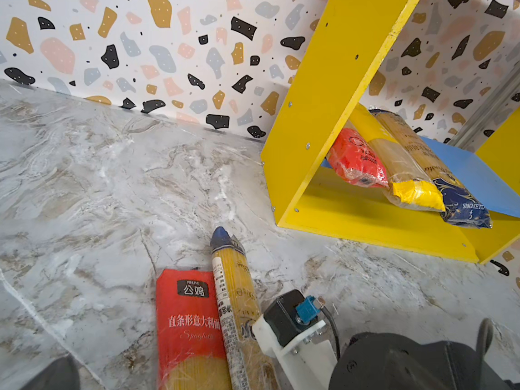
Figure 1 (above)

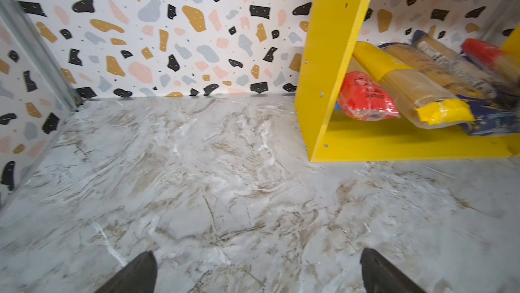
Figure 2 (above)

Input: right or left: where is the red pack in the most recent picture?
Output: Right.
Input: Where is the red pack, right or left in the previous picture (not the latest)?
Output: Right.
